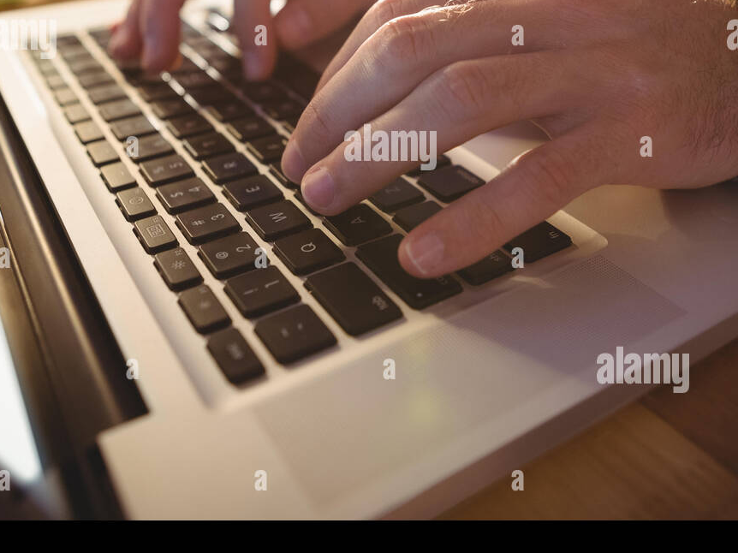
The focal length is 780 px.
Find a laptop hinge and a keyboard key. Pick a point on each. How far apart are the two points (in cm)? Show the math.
Laptop hinge: pixel (38, 289), depth ~ 23.7 cm
Keyboard key: pixel (401, 278), depth ~ 23.0 cm
Gap across the image ~ 11.1 cm
Depth gap = 23.7 - 23.0 = 0.7 cm
Straight-line distance = sqrt(gap across the image**2 + depth gap**2) = sqrt(11.1**2 + 0.7**2) = 11.1 cm
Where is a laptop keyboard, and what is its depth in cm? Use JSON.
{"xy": [250, 201], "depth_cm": 26.4}
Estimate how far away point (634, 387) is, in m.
0.208
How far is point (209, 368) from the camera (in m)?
0.201
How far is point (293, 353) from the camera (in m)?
0.202
